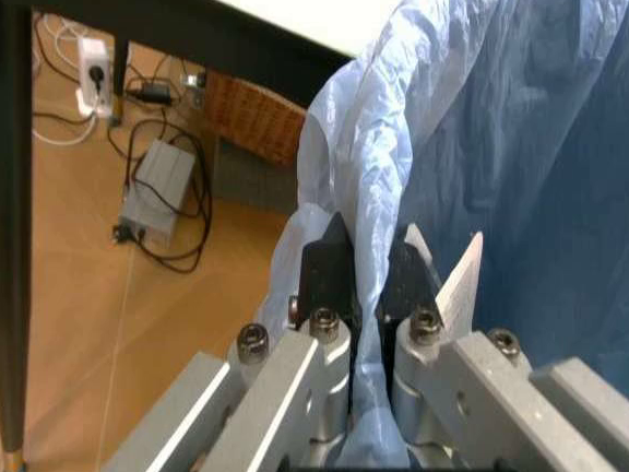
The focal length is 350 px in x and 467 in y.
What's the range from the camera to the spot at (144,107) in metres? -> About 1.170 m
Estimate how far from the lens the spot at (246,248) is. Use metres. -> About 1.062 m
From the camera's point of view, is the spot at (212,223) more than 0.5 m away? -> Yes
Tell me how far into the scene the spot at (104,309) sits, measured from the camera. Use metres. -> About 0.828 m
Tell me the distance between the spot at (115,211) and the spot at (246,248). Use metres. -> About 0.357 m
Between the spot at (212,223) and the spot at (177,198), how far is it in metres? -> About 0.112 m
